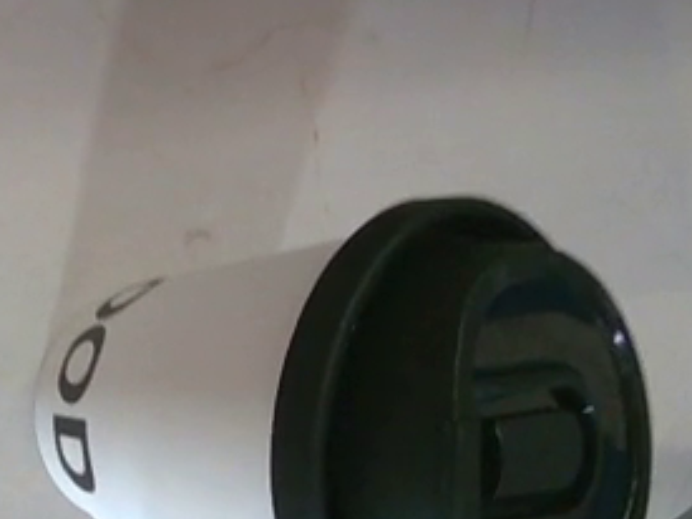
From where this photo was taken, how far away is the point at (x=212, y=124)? ~28cm
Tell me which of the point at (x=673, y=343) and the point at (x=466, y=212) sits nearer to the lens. the point at (x=466, y=212)
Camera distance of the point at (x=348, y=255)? ~16cm
